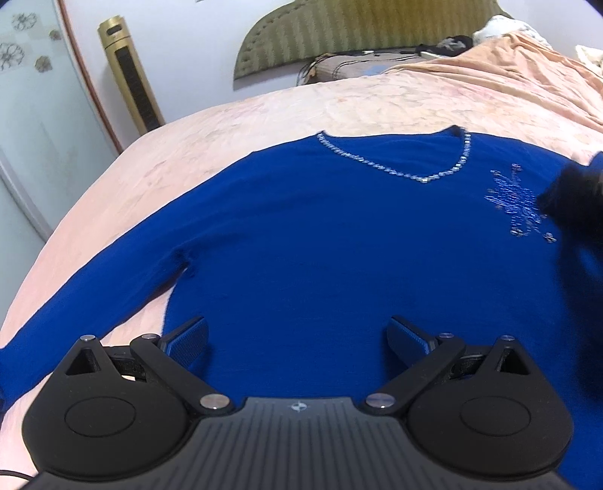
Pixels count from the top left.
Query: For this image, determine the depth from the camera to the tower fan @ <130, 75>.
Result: 34.5 inches
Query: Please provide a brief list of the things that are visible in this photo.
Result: Garment, bed, headboard, bedding, tower-shaped object, door, gripper
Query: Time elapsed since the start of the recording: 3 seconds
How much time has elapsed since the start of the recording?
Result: The time elapsed since the start of the recording is 3 seconds.
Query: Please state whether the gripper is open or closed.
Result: Open
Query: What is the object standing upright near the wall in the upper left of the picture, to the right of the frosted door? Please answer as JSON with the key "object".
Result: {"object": "a tall gold and black tower-shaped appliance, resembling a tower fan"}
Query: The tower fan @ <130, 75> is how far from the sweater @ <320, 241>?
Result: 48.6 inches
